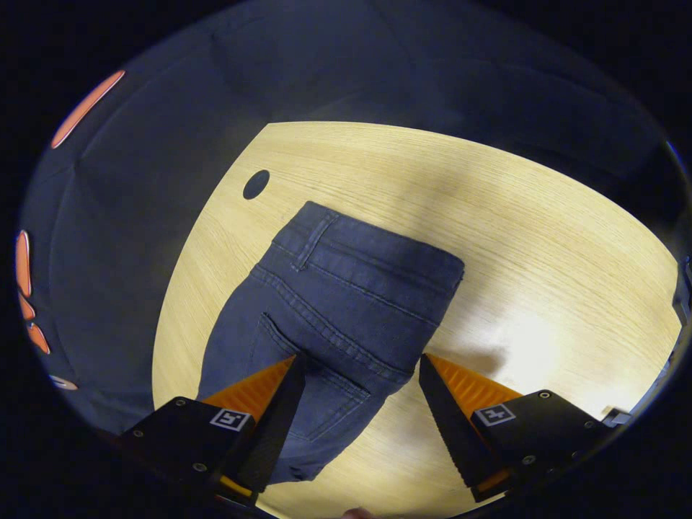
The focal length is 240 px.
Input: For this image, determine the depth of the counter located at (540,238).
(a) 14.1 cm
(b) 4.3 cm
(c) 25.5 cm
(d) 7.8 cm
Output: a
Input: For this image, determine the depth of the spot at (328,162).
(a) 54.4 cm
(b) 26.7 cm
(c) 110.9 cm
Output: b
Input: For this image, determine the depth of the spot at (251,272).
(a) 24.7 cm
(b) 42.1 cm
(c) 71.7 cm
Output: a
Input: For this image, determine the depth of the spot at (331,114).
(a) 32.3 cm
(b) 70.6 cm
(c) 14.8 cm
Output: a
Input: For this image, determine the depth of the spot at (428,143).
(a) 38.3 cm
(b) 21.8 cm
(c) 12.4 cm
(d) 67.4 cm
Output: b
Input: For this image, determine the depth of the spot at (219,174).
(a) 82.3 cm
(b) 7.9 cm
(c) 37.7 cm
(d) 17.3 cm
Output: c
